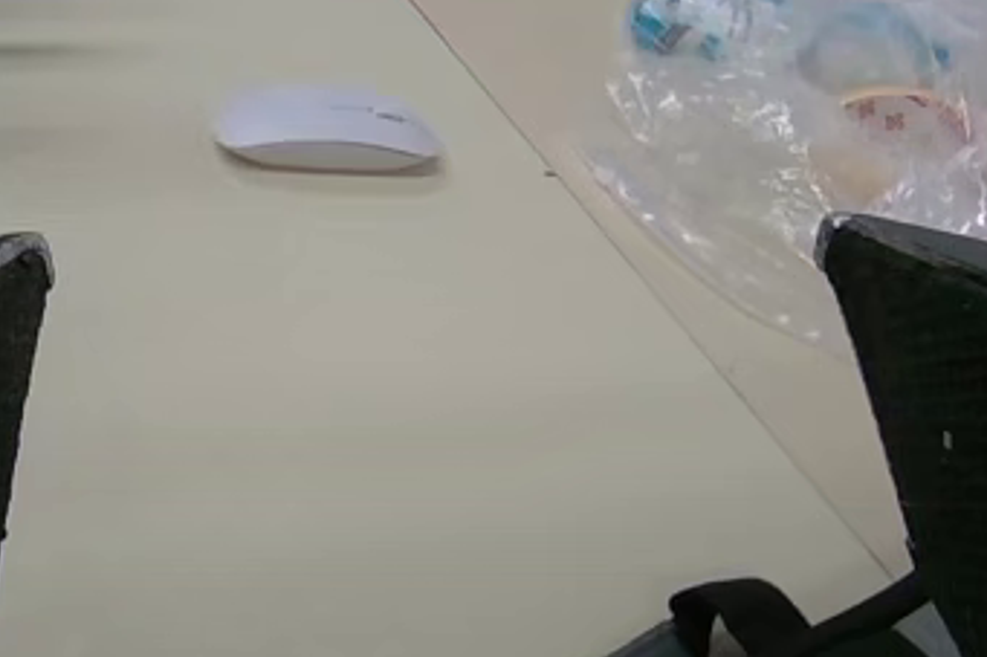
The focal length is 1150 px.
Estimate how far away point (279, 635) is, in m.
0.324
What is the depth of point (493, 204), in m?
0.548
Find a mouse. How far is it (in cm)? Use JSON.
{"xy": [282, 128], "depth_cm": 55.1}
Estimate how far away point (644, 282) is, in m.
0.513
